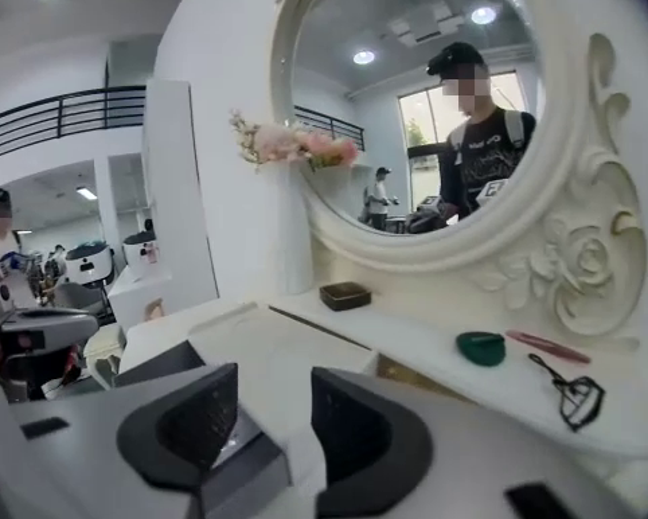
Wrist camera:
I'd like the distance from the camera to pixel (317,113).
[A] 148.2 inches
[B] 304.3 inches

[A]

Does the camera see pixel (157,114) at a greater distance than pixel (304,207)?
[A] Yes
[B] No

[A]

Along the viewing direction, how far away is pixel (114,175)?
[A] 76.0 inches
[B] 36.0 inches
[C] 17.1 inches

[A]

Compute the norm of the vector from pixel (293,157) to pixel (335,215).
[A] 9.6 inches
[B] 4.9 inches

[B]

